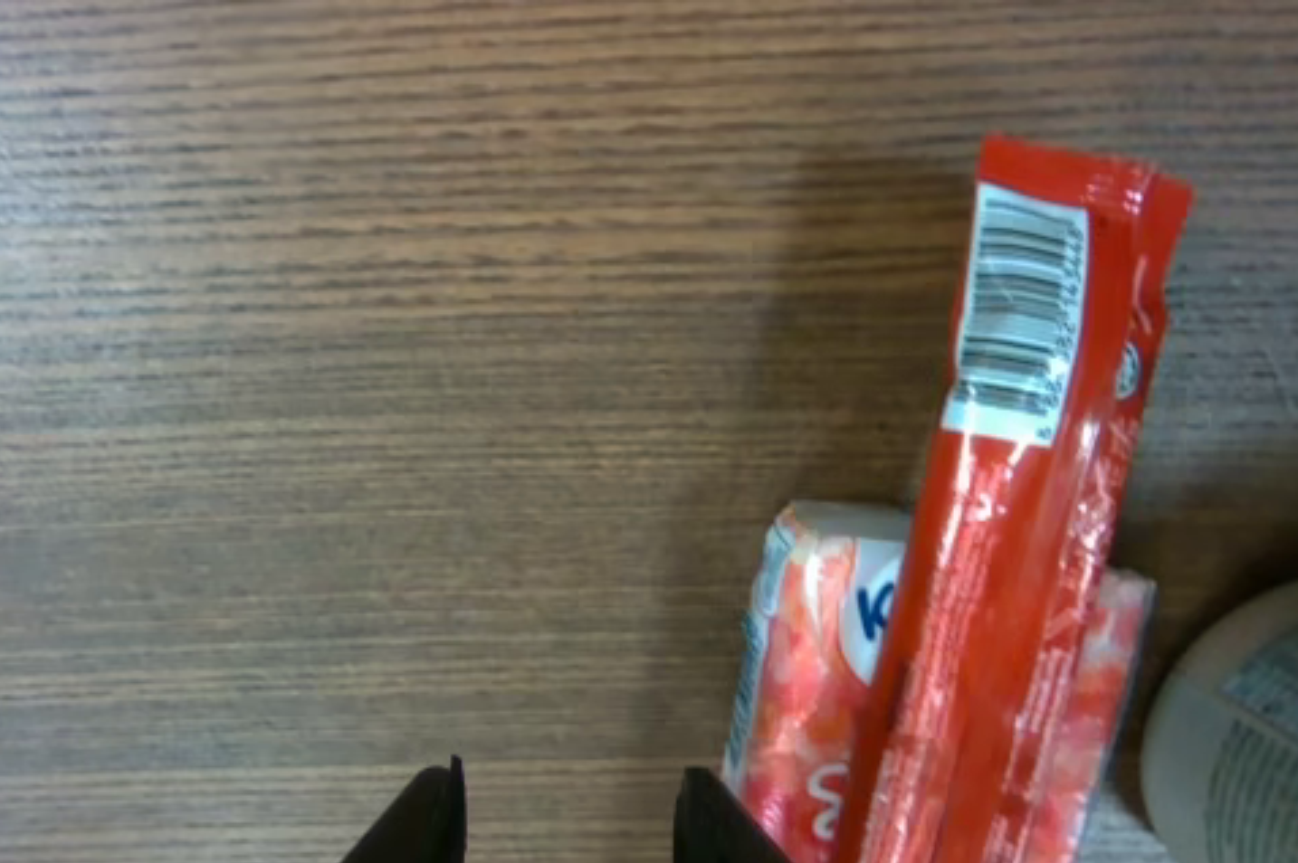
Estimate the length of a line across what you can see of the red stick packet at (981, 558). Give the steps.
Physical span ≈ 2.6 cm
Edges: (912, 543), (1095, 583)
Span in the image = √((1095 - 912)² + (583 - 543)²) = 187 px
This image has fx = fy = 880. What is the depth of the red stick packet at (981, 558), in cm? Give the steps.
Depth = focal length · physical span / span in the image = 880 · 2.6 / 187 = 12.2 cm
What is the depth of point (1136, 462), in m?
0.149
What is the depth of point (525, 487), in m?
0.150
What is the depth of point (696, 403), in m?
0.147
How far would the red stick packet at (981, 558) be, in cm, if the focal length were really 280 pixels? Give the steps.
Depth = focal length · physical span / span in the image = 280 · 2.6 / 187 = 3.9 cm
